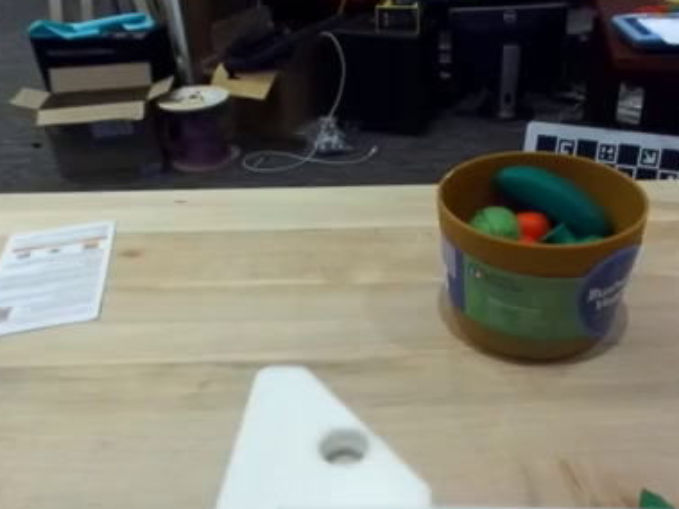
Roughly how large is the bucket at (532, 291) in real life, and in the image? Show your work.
Actual span ~ 12.3 cm
Edges: (443, 256), (635, 256)
Span in the image = 635 - 443 = 192 px
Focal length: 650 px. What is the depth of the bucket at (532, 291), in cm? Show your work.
Depth = focal length * actual span / span in the image = 650 * 12.3 / 192 = 41.6 cm
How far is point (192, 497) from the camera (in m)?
0.370
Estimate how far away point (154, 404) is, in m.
0.442
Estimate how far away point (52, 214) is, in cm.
68.8
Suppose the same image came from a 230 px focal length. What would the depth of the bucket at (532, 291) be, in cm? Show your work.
Depth = focal length * actual span / span in the image = 230 * 12.3 / 192 = 14.7 cm
